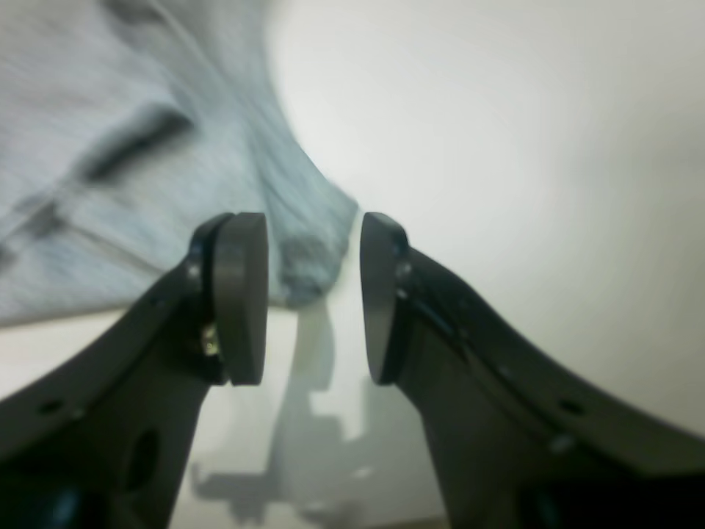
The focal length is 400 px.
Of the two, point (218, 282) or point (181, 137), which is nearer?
point (218, 282)

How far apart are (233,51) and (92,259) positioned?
125mm

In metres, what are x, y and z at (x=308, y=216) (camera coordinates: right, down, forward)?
(-0.021, -0.023, 0.193)

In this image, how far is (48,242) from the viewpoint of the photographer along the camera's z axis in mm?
193

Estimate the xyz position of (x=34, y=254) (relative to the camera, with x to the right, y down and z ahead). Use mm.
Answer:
(-158, -5, 192)

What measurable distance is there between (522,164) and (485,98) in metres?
0.038

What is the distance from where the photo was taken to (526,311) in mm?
195

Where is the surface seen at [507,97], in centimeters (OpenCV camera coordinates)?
(7.7, -8.3, 20.3)

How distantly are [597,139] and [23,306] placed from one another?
29.4cm

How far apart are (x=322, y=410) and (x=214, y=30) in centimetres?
19.5

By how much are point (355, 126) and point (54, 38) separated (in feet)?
0.531

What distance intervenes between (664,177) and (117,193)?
27.0cm

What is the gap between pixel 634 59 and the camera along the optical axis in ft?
0.683

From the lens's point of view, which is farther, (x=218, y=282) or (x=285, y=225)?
(x=285, y=225)

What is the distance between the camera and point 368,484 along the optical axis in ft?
0.611

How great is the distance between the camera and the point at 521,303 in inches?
7.70

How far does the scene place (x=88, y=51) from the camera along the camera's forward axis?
0.649 ft

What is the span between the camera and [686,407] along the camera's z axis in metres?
0.198

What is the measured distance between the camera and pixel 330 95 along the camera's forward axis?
19.9 cm

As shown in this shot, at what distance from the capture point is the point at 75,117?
19.6cm
